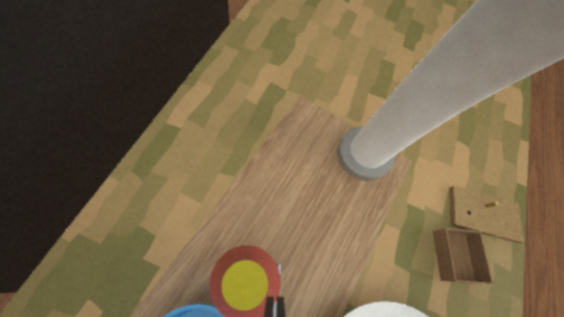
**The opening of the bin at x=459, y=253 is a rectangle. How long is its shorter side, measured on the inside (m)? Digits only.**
0.050

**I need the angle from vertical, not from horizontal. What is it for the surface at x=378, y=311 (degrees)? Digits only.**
44

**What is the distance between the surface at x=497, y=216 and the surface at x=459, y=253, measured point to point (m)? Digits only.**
0.091

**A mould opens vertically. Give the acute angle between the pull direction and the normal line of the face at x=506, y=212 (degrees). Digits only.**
0

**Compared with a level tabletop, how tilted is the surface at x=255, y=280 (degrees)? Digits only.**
0

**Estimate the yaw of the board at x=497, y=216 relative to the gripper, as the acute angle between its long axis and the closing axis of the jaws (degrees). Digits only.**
12

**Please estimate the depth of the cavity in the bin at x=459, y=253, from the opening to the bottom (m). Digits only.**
0.026

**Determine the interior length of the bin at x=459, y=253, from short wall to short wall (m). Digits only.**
0.065

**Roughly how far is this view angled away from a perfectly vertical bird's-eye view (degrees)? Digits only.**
26

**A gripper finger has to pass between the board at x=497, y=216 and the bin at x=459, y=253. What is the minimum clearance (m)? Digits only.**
0.007

